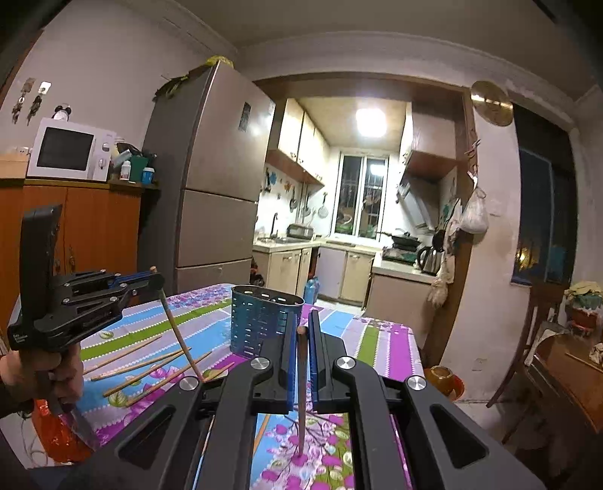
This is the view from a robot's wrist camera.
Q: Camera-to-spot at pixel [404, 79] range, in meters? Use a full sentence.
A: In this image, the depth of the spot at pixel [404, 79] is roughly 1.08 meters.
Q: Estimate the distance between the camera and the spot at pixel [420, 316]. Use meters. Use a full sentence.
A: In this image, the depth of the spot at pixel [420, 316] is roughly 1.47 meters.
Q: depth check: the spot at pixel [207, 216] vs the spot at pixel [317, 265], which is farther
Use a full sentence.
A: For the spot at pixel [207, 216] versus the spot at pixel [317, 265], the deeper object is the spot at pixel [317, 265].
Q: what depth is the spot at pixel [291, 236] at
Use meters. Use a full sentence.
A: The camera sees the spot at pixel [291, 236] at a depth of 3.34 meters.
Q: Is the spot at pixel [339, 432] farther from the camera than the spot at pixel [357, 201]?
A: no
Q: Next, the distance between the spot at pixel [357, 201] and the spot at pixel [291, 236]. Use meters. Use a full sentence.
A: The distance separating the spot at pixel [357, 201] and the spot at pixel [291, 236] is roughly 1.18 meters.
